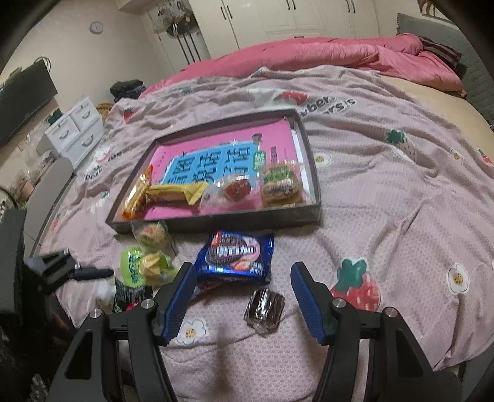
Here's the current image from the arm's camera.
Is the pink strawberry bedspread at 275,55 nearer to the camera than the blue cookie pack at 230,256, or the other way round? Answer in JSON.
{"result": "blue cookie pack"}
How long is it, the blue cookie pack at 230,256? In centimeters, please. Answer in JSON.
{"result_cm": 7.0}
